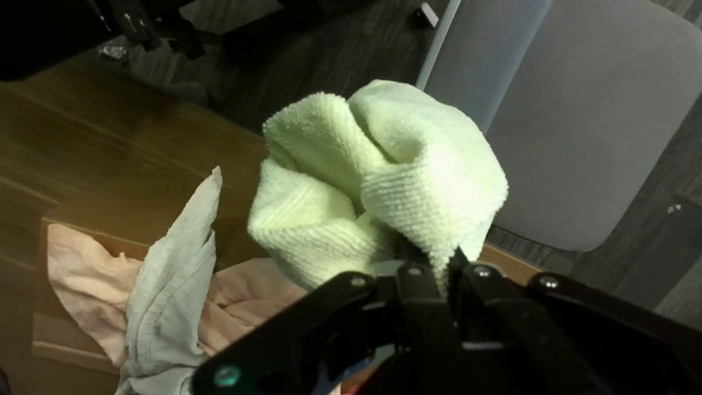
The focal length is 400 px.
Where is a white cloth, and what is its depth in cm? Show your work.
Position in the image: (169, 294)
Endpoints: (137, 277), (208, 286)
Size in pixels = sqrt((208 - 137)^2 + (286 - 277)^2) = 72 px
Actual size: about 7.9 cm
Depth = focal length * actual size / size in pixels = 400 * 7.9 / 72 = 43.9 cm
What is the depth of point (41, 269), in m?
0.49
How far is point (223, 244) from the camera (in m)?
0.53
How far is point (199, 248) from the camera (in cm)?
47.9
